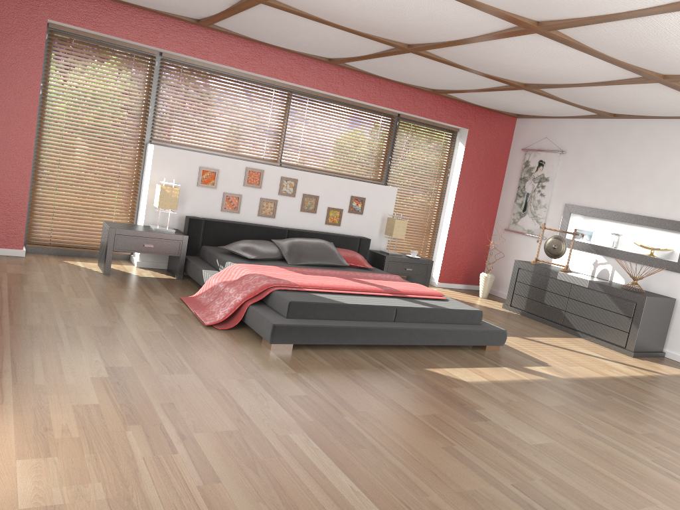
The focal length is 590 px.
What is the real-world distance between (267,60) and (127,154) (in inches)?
68.0

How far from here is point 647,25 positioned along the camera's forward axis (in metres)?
3.35

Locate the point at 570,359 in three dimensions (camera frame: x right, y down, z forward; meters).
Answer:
(2.02, 0.92, 5.16)

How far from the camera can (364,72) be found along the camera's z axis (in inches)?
250

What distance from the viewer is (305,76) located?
6353 mm

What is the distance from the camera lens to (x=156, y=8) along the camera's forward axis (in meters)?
5.09

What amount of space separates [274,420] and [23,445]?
1.08m

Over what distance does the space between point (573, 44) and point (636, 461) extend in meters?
2.67

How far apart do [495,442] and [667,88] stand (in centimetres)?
344

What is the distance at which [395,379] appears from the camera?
3785mm

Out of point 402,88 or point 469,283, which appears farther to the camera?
point 469,283

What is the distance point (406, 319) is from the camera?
182 inches

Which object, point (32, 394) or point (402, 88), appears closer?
point (32, 394)

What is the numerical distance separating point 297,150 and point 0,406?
4.71 metres

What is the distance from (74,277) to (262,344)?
6.51 feet

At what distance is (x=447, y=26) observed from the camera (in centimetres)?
401

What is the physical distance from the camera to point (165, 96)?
19.2ft

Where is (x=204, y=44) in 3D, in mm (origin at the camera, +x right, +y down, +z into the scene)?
(-1325, -2067, 5773)

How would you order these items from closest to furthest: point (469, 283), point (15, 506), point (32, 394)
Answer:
point (15, 506), point (32, 394), point (469, 283)

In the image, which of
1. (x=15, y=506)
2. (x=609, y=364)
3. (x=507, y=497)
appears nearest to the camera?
(x=15, y=506)

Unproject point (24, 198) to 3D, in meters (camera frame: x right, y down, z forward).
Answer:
(-2.82, -0.51, 5.27)

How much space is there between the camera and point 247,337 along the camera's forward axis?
412 cm

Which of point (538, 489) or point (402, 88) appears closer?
point (538, 489)
